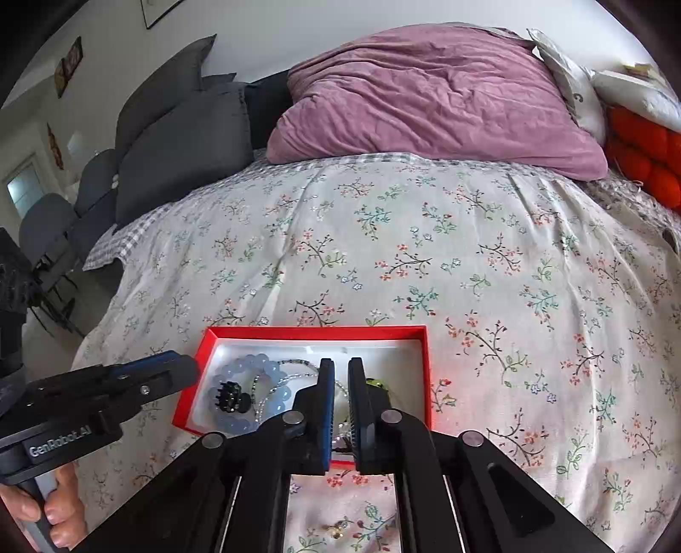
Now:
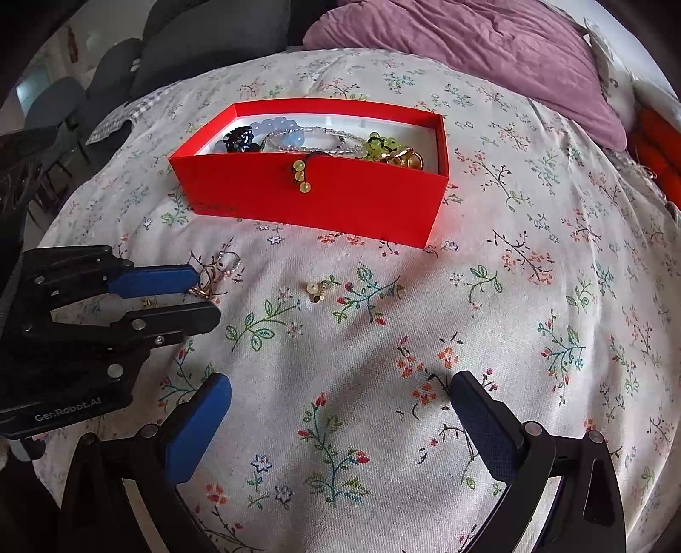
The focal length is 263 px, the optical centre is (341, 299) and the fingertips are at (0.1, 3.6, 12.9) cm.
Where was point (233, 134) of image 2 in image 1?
[223, 397]
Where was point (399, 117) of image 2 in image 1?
[380, 335]
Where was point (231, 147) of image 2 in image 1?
[224, 409]
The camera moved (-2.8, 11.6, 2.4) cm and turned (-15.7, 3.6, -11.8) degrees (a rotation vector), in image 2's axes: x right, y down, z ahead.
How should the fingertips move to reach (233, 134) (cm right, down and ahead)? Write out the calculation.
In image 1: (223, 397)
Lens distortion: too large to triangulate
Estimated depth ≈ 14.4 cm
Right of the camera ≈ -7.5 cm
Down from the camera ≈ -11.4 cm
From the fingertips = (right, down, depth) - fingertips = (-7.5, -11.4, 14.4) - (0.1, 3.6, 12.9) = (-7.6, -15.0, 1.5) cm
Is that point where the fingertips would close? no
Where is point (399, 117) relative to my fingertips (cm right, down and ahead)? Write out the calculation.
In image 1: (380, 335)
Lens distortion: too large to triangulate
Estimated depth ≈ 15.9 cm
Right of the camera ≈ 4.3 cm
Down from the camera ≈ -13.7 cm
From the fingertips = (right, down, depth) - fingertips = (4.3, -13.7, 15.9) - (0.1, 3.6, 12.9) = (4.2, -17.3, 3.0) cm
Is that point where the fingertips would close? no
